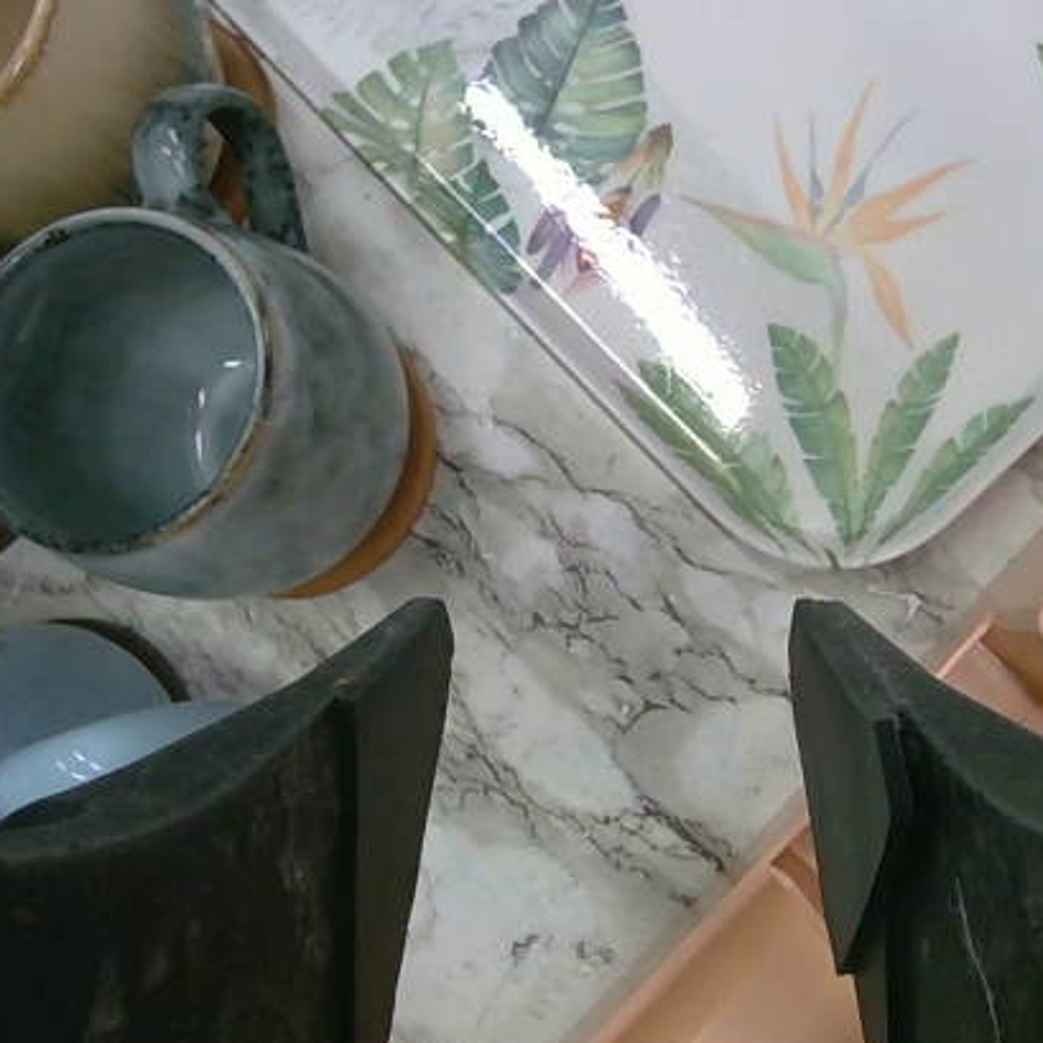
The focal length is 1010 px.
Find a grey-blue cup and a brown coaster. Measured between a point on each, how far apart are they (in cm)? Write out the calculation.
Grey-blue cup: at (182, 419), depth ≈ 29.7 cm
Brown coaster: at (409, 503), depth ≈ 29.8 cm
Gap in the image plane ≈ 7.2 cm
Depth gap = 29.8 - 29.7 = 0.1 cm
Straight-line distance = √(gap in the image plane² + depth gap²) = √(7.2² + 0.1²) = 7.2 cm
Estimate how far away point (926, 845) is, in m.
0.081
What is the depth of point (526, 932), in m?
0.290
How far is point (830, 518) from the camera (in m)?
0.290
